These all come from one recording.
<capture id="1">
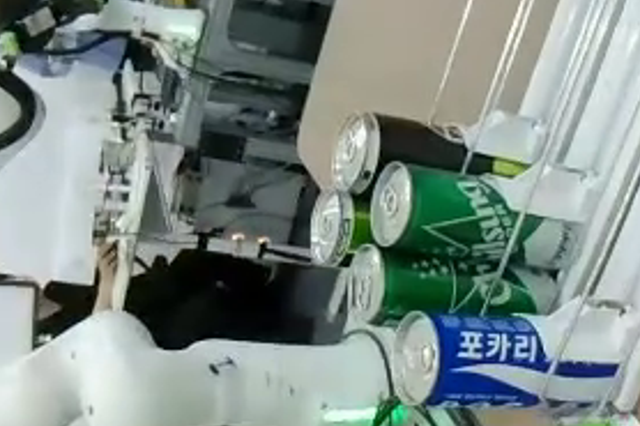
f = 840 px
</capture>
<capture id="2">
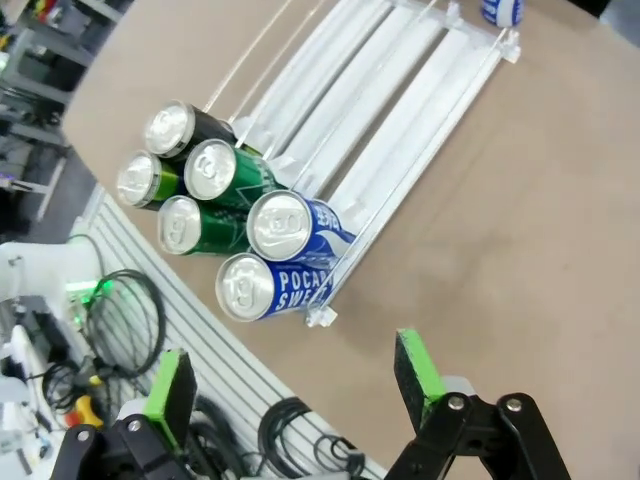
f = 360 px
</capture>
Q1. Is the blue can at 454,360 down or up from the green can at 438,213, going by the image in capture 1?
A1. down

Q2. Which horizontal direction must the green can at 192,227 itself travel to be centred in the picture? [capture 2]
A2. right

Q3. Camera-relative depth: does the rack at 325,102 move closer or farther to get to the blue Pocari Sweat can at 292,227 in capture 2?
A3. closer

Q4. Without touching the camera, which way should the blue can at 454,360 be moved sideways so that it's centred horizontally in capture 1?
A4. left

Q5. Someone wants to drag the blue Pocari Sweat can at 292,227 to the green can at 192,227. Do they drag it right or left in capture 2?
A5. left

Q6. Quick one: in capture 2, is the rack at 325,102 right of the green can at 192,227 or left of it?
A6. right

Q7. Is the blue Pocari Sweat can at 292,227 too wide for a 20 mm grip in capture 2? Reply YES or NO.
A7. YES

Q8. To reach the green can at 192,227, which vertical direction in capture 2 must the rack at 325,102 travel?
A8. down

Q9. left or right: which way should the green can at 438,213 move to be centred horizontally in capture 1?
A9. left

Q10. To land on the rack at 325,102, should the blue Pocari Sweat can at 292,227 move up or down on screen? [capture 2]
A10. up

